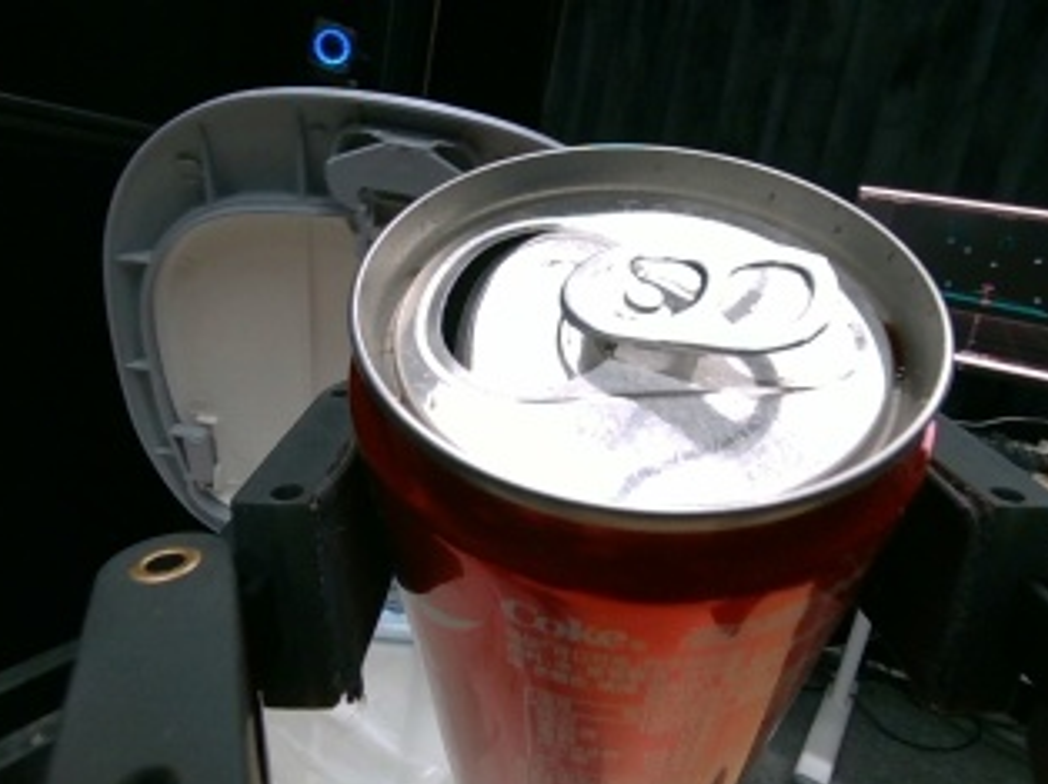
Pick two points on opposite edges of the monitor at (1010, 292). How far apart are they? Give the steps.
Physical size ≈ 33.5 cm
Edge pixels: (1000, 370), (1021, 208)
Size in the image = √((1021 - 1000)² + (370 - 208)²) = 163 px
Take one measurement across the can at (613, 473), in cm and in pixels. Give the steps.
Physical size ≈ 5.6 cm
Edge pixels: (375, 473), (922, 473)
Size in the image = 922 - 375 = 547 px
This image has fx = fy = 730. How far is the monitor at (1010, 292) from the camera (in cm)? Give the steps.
Distance = focal length · physical size / size in the image = 730 · 33.5 / 163 = 150.0 cm
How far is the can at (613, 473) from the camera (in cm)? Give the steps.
Distance = focal length · physical size / size in the image = 730 · 5.6 / 547 = 7.5 cm
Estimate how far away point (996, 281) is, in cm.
151.2
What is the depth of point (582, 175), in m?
0.102
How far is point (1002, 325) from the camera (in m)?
1.519
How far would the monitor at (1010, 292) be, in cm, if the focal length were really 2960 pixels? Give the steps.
Distance = focal length · physical size / size in the image = 2960 · 33.5 / 163 = 608.3 cm
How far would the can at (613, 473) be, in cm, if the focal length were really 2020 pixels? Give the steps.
Distance = focal length · physical size / size in the image = 2020 · 5.6 / 547 = 20.7 cm
